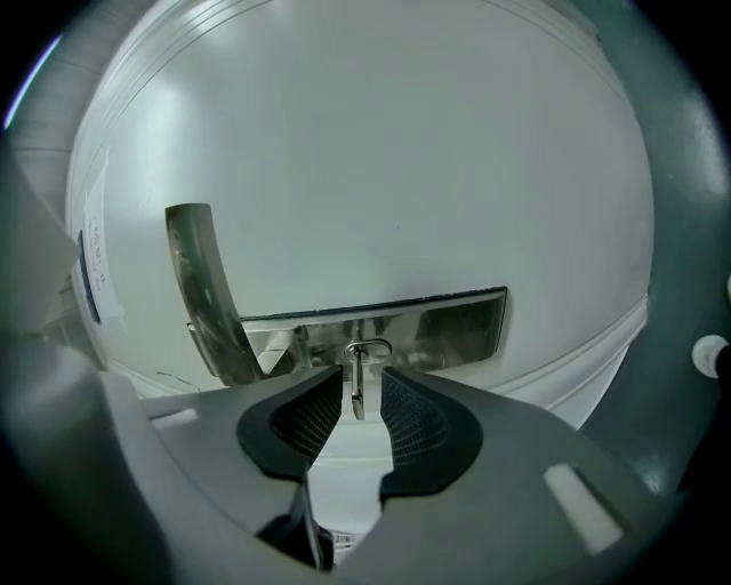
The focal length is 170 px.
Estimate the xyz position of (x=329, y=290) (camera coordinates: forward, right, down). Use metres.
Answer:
(0.133, -0.029, 0.001)

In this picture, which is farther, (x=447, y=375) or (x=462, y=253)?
(x=447, y=375)

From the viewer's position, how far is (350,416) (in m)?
0.179

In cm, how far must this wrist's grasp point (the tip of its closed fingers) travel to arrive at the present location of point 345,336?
4.1

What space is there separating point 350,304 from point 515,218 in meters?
0.163

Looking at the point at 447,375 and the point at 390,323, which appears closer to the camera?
the point at 390,323

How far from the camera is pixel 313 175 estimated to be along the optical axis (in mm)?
109

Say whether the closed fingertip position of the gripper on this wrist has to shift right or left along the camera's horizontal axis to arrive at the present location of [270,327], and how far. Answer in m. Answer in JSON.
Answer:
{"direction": "left", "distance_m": 0.075}

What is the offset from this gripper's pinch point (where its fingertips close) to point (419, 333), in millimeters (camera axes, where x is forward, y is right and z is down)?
(35, 53, -15)

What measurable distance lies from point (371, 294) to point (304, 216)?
7.8 centimetres

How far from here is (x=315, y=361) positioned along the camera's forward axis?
0.487 feet

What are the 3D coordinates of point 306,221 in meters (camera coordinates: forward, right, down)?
(0.118, -0.043, -0.050)

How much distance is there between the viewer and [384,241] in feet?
0.403

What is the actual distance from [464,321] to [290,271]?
0.504 ft

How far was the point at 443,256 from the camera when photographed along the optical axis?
126 mm

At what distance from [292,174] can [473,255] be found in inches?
6.05

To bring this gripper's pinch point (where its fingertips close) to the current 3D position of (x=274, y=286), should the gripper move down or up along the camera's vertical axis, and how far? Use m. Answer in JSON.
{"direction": "up", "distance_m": 0.055}

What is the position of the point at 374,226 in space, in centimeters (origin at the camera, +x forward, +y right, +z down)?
(12.0, 0.6, -4.5)

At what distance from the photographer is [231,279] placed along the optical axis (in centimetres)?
12.8

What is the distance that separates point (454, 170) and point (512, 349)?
19.0 centimetres

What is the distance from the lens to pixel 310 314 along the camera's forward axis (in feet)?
0.451

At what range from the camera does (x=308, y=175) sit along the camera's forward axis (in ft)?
0.357

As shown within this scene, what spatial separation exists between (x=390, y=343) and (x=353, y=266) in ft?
0.243

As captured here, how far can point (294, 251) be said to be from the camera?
124 mm
